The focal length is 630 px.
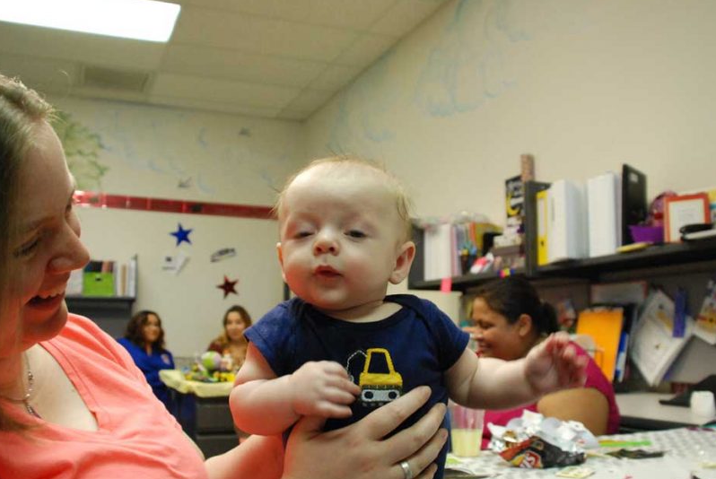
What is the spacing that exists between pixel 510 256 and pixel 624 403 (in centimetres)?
101

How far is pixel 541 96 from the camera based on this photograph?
3773mm

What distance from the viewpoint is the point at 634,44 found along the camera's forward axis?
319 cm

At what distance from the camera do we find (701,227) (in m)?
2.48

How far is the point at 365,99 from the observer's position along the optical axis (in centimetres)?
589

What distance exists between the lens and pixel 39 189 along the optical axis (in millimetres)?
753

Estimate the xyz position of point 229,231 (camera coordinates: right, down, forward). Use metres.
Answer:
(-1.45, -0.08, 7.05)

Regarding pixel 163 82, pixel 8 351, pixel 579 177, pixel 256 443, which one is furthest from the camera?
pixel 163 82

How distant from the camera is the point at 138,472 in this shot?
2.76 feet

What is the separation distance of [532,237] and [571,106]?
2.63 ft

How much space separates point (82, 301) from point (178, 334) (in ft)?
3.38

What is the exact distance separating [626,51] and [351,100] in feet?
10.8

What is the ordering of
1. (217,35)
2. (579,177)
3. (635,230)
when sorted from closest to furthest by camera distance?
1. (635,230)
2. (579,177)
3. (217,35)

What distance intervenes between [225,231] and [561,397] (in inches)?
204

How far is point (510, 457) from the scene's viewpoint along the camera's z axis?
1681 mm

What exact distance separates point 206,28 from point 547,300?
3.31 meters

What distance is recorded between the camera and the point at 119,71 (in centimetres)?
584

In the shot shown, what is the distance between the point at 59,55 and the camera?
5.44m

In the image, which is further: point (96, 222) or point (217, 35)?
point (96, 222)

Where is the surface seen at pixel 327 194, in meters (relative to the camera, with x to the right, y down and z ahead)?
(-0.05, -0.07, 1.03)

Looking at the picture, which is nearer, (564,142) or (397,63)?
(564,142)

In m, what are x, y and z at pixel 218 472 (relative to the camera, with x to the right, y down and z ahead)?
(-0.24, 0.40, 1.07)

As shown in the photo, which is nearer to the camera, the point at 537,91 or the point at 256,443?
the point at 256,443
